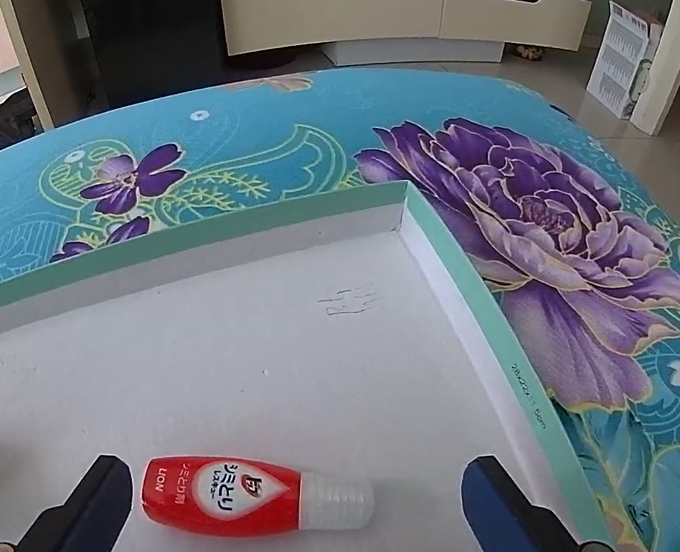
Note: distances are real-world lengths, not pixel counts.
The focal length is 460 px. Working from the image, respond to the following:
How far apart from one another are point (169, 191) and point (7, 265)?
0.107 meters

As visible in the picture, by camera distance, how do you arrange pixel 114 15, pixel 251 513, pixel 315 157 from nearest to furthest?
pixel 251 513 < pixel 315 157 < pixel 114 15

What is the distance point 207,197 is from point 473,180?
0.155 metres

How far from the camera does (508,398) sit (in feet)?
0.536

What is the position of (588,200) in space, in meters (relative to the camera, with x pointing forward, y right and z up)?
(0.262, 0.162, 0.054)

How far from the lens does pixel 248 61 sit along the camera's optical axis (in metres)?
1.247

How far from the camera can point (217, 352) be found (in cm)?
18.3

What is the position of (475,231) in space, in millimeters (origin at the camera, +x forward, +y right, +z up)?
(235, 72, 25)

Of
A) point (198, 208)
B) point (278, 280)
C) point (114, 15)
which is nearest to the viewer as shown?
point (278, 280)

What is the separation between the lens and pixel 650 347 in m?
0.191

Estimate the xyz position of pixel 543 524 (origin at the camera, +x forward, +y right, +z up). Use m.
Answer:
(0.075, 0.043, -0.048)

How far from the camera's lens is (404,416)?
0.553 ft

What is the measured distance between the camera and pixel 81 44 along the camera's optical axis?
1142 mm

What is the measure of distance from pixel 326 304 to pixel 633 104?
166.6 cm

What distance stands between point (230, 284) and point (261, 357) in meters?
0.042

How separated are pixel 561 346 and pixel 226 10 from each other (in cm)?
116.9

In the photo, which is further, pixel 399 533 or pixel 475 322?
pixel 475 322

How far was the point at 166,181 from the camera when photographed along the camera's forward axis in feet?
0.830

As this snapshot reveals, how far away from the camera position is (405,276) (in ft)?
0.702

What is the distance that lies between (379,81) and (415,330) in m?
0.224

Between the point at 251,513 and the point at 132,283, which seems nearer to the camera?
the point at 251,513

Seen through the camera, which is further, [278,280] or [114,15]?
[114,15]

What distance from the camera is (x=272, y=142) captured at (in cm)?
27.6
